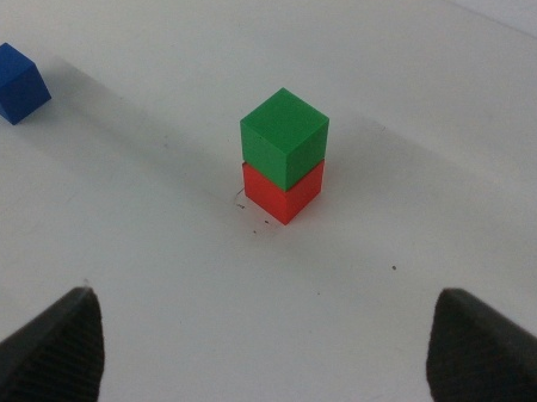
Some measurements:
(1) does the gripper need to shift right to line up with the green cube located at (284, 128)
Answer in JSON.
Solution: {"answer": true}
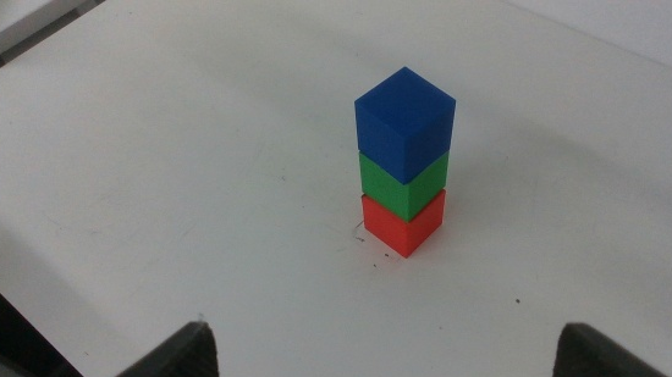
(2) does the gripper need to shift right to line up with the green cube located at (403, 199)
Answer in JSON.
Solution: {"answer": true}
